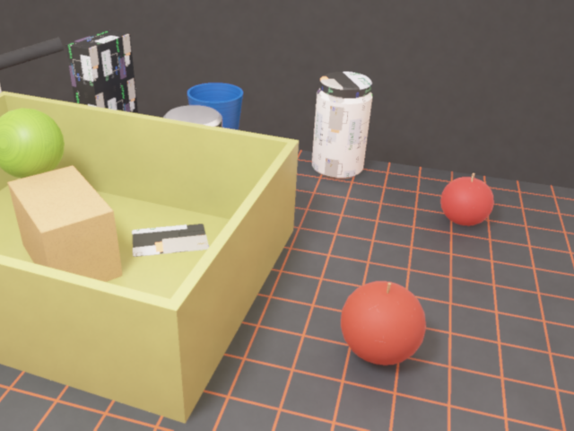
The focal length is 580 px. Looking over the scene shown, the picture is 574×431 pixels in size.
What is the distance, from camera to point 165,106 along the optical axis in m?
1.230

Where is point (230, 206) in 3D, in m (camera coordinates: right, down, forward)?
(-0.070, -0.012, 0.705)

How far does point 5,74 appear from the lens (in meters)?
1.286

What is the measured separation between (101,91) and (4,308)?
0.411 meters

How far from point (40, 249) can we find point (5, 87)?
0.913m

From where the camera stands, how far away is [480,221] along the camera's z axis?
2.338 ft

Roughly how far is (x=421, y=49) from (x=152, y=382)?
813mm

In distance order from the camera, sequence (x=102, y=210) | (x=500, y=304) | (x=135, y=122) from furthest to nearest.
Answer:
(x=135, y=122), (x=500, y=304), (x=102, y=210)

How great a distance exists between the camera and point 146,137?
2.267ft

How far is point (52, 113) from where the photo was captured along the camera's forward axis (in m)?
0.716

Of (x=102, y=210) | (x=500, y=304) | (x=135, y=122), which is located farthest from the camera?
(x=135, y=122)

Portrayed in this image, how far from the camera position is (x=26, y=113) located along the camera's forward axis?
1.992ft

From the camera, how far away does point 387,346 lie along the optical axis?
1.604 feet

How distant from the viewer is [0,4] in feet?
3.936

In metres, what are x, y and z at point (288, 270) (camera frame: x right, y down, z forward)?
(0.001, 0.061, 0.638)

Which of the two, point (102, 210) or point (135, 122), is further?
point (135, 122)

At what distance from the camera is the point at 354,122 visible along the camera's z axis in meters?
0.772

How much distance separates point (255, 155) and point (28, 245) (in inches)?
10.58

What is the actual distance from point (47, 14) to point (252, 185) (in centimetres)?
78.5

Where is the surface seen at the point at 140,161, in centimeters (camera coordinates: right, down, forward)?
(-18.3, -6.8, 71.2)

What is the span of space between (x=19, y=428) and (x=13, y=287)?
0.113m

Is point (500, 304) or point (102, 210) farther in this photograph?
point (500, 304)
